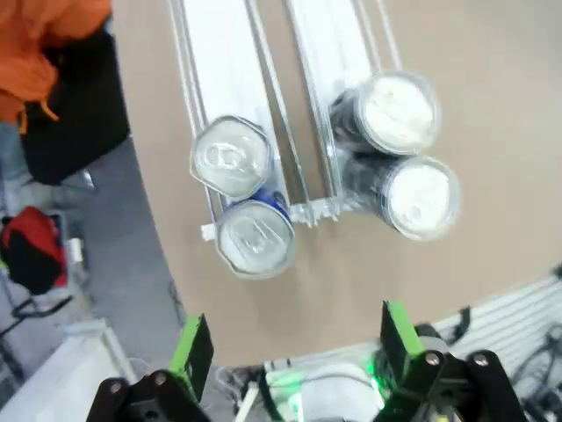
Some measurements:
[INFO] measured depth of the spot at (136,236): 50.9 in
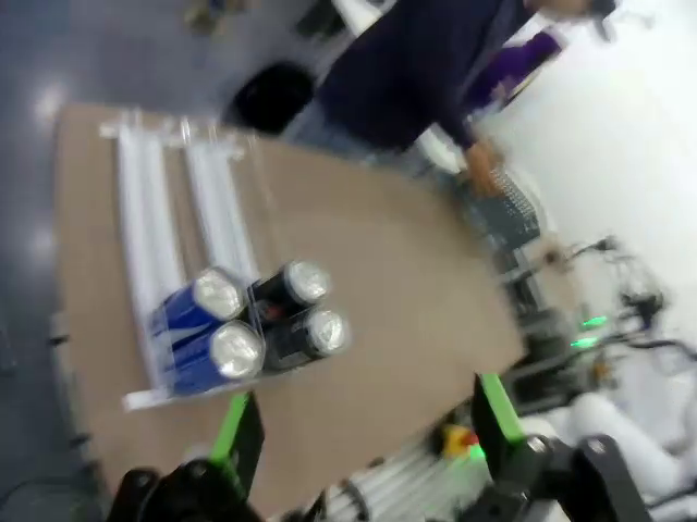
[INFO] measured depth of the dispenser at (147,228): 18.2 in
